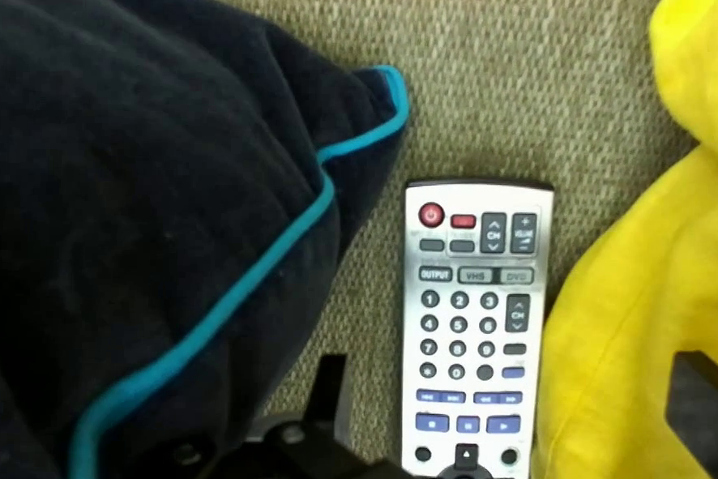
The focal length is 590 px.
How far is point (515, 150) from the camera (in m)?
0.204
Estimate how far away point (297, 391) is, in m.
0.239
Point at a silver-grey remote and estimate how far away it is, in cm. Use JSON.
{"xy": [476, 323], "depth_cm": 21.0}
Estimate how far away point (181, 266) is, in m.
0.107
